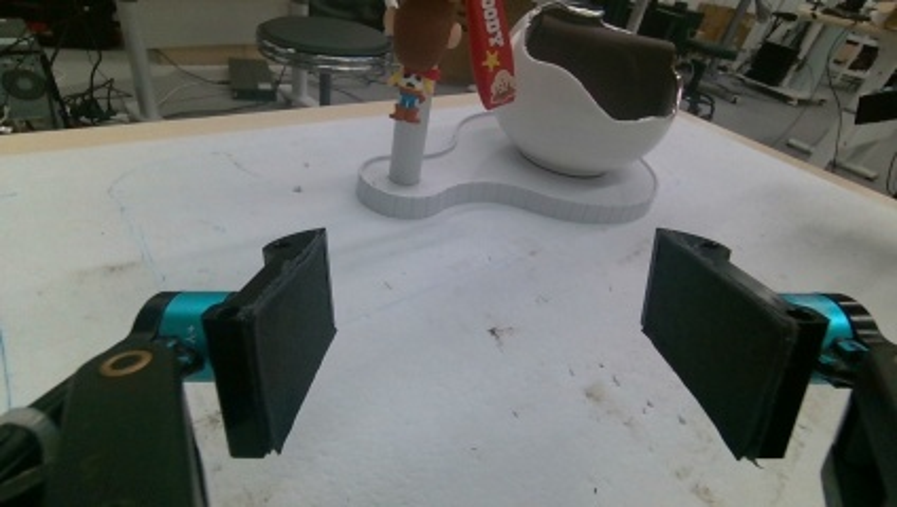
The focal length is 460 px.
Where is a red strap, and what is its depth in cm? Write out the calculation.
Position in the image: (487, 51)
Edges: (470, 56), (510, 50)
Span in the image = √((510 − 470)² + (56 − 50)²) = 40 px
Real span ≈ 2.1 cm
Distance from the camera = focal length × real span ÷ span in the image = 460 × 2.1 ÷ 40 = 24.1 cm
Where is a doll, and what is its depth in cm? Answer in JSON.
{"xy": [411, 47], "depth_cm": 21.5}
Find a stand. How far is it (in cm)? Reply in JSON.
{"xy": [498, 195], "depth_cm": 31.8}
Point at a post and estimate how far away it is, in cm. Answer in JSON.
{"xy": [409, 148], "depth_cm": 28.1}
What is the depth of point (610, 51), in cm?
30.1
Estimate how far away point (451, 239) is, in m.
0.275
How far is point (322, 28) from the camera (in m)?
1.100
